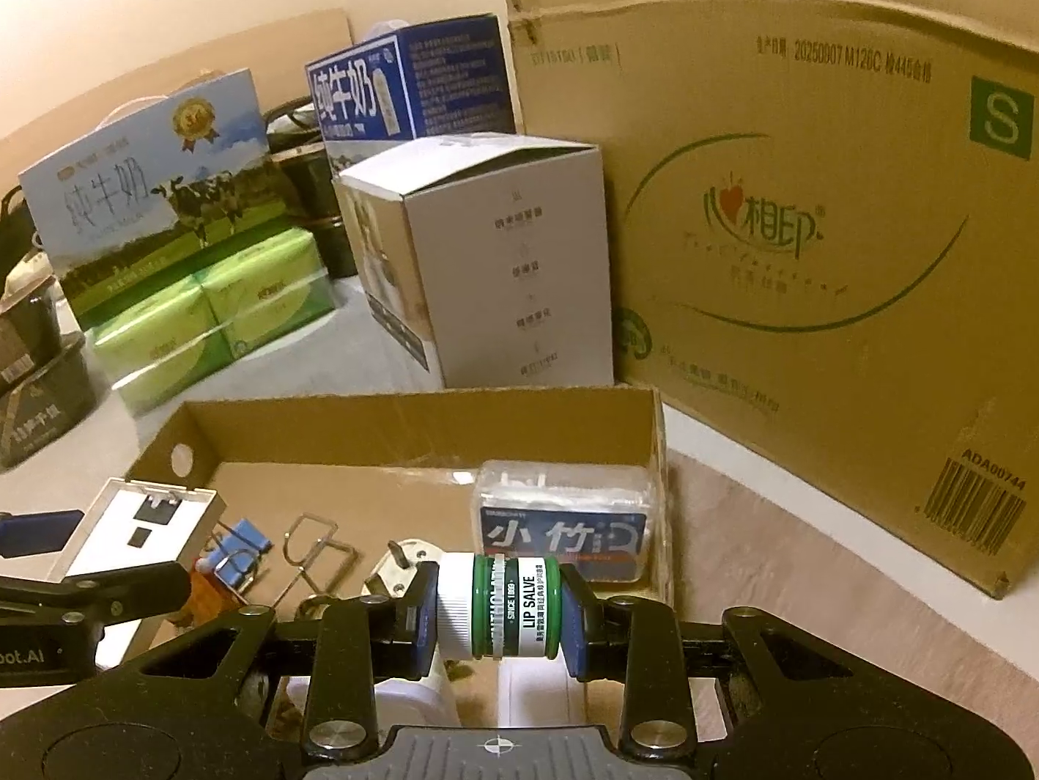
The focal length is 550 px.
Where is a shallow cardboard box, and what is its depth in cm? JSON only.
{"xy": [382, 465], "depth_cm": 36.1}
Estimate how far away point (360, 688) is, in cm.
6.7
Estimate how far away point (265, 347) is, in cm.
53.4
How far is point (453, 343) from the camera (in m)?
0.309
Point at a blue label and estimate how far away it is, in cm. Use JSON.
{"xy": [602, 545], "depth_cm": 24.4}
